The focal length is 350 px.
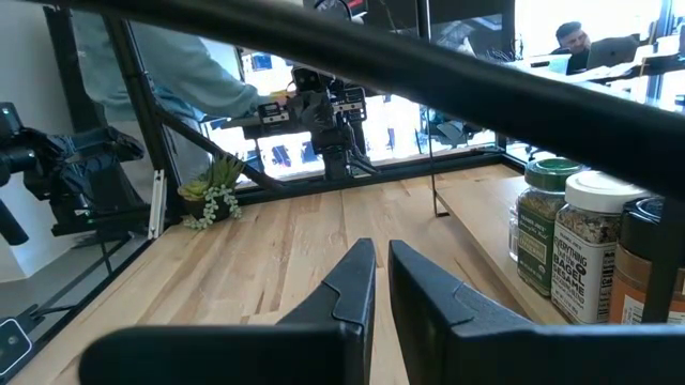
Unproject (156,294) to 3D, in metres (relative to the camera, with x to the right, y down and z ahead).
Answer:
(-0.262, 0.136, 0.467)

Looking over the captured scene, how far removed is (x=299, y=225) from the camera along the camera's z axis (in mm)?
622

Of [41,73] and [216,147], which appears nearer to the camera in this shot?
[216,147]

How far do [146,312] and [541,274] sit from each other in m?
0.444

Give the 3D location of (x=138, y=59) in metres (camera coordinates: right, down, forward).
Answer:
(-0.403, -0.258, 0.656)

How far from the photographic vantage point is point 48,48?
236.4cm

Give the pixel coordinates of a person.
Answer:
[162, 75]

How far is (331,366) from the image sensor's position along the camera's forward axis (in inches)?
1.38

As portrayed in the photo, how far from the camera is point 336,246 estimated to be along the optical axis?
20.49 inches

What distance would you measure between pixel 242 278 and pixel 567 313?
380 millimetres

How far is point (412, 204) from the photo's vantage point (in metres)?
0.627

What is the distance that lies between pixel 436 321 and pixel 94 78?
0.871 meters

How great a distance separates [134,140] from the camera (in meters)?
0.738

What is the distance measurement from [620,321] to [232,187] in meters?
0.641

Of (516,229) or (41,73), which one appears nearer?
(516,229)

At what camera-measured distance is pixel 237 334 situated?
0.034 metres

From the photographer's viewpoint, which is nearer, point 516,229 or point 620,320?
point 620,320

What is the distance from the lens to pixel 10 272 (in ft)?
6.616

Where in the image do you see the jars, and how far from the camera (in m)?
(583, 246), 0.224 m
